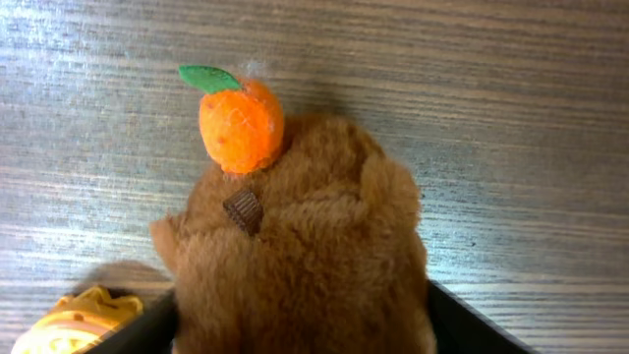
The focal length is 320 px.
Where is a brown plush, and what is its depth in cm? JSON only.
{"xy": [309, 286], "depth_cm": 6.4}
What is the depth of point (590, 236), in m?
0.139
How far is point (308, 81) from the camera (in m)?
0.112
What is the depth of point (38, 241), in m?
0.131
